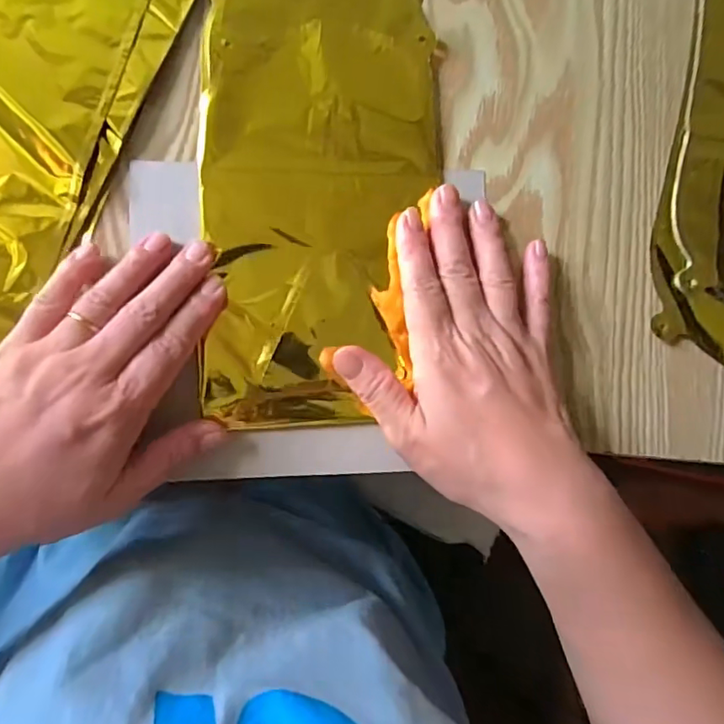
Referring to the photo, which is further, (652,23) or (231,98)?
(652,23)

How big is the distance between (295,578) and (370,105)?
0.891ft

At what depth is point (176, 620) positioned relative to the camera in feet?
0.79

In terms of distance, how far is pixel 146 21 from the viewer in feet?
0.86

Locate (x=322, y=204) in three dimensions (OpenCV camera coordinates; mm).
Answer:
(-22, -85, 283)

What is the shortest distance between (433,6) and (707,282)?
227 millimetres

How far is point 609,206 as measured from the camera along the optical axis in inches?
12.70

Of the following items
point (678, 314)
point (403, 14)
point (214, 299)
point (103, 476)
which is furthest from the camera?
point (678, 314)

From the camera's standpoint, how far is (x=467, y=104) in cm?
30.4

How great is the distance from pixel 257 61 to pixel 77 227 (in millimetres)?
130

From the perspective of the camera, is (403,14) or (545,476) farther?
(403,14)

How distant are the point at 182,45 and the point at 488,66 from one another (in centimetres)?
17.2

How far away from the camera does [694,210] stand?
330 mm

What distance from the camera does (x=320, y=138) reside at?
28.2cm

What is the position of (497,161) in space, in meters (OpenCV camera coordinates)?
(0.076, -0.116, 0.308)

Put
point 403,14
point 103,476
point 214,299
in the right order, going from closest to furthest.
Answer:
point 103,476 → point 214,299 → point 403,14

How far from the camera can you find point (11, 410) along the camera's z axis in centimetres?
21.6

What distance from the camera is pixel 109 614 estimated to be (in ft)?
0.74

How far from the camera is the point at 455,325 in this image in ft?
0.90

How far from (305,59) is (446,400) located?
7.77 inches

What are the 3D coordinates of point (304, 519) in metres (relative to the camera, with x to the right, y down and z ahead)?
(-0.042, 0.108, 0.383)

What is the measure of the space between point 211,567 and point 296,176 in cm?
21.2

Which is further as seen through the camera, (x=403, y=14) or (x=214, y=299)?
(x=403, y=14)
